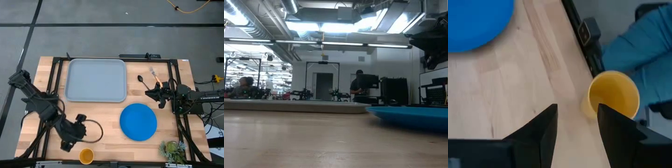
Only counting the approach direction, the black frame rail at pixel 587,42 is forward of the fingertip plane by 0.251 m.
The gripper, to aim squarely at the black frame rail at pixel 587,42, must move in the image up.
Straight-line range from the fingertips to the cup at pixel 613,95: 0.212 m.
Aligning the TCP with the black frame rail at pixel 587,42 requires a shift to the right.
